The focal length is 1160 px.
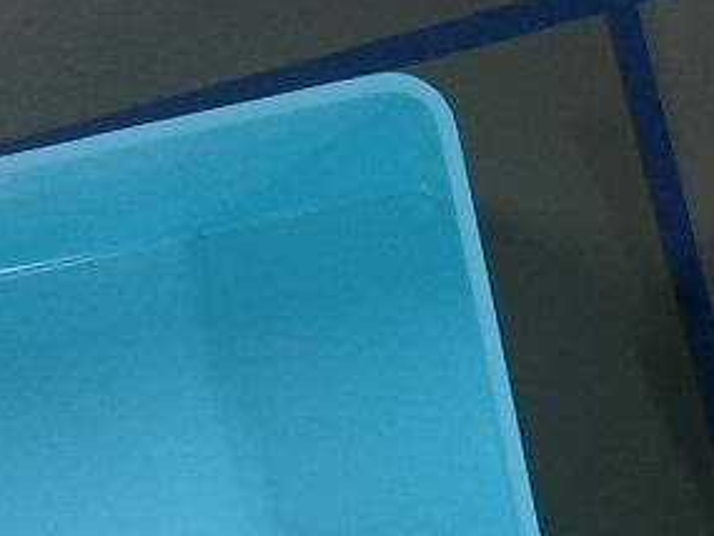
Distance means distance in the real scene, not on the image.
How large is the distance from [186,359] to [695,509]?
165mm

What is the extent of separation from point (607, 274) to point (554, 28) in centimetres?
7.6

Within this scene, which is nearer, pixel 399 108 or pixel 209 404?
pixel 399 108

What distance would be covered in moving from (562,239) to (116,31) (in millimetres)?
153

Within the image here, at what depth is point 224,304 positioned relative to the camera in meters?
0.368

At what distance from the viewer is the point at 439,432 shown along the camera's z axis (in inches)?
14.04

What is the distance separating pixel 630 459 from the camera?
34.9cm

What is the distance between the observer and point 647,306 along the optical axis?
351mm

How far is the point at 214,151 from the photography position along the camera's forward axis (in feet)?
0.943

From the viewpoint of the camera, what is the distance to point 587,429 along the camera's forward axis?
35.1 cm

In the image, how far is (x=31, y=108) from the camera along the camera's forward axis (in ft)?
1.260

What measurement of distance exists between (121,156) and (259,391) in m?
0.112

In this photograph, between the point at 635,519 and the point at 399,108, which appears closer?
the point at 399,108

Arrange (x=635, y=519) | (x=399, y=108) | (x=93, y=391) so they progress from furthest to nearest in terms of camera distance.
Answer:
(x=93, y=391)
(x=635, y=519)
(x=399, y=108)

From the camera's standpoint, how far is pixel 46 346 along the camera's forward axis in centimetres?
37.5

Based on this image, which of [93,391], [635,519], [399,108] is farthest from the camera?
[93,391]

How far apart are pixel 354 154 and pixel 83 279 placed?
0.109 meters

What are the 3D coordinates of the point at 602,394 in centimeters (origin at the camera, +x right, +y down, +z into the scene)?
(7.5, 3.9, 35.1)

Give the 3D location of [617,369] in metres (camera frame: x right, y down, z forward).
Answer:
(0.080, 0.031, 0.351)

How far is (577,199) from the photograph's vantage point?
14.04 inches

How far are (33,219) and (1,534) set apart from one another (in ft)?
0.373

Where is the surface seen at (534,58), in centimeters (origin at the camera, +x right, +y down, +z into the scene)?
(5.5, -6.4, 36.2)
